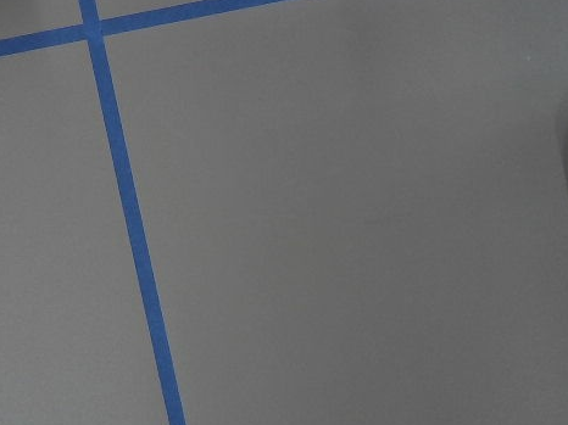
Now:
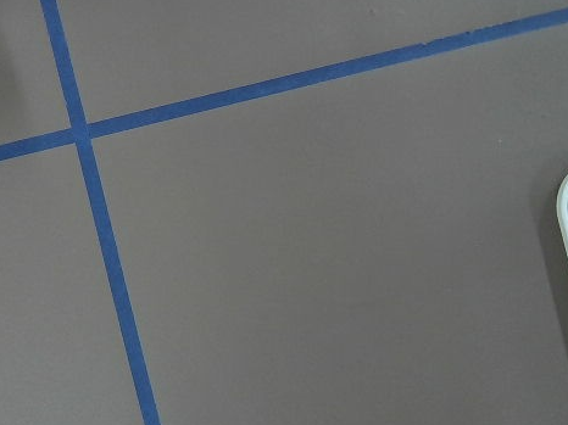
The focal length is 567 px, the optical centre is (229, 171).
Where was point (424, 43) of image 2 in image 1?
out of view
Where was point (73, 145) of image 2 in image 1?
[84, 42]
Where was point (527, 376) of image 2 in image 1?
[542, 301]
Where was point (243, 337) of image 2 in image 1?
[254, 249]
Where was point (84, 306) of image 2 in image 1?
[92, 209]
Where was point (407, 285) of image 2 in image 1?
[425, 203]
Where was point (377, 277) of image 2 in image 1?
[394, 193]
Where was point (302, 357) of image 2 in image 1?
[314, 271]
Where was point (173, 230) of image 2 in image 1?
[186, 136]
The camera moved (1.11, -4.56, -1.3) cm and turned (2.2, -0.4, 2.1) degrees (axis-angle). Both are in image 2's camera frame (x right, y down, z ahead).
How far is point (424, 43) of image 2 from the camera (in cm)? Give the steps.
Match in image 1: out of view, so can't triangulate
Depth by eye ≈ 37.8 cm
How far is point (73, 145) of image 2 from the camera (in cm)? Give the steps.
Match in image 1: (84, 42)
Lens distortion: small
With the camera's turn undone = (84, 42) rotated by (-2.2, 0.4, -2.1) degrees = (85, 70)
Shift in y = 70 - 145 = -75 px
Pixels from centre = 70 - 171 = -101 px
Depth = (focal length × move down - pixels from centre × move ahead) / shift = (567 × (-4.56) - (-101) × (-1.3)) / (-75) = (-2585.52 - 131.3) / (-75) = -2716.82 / (-75) = 36.2 cm
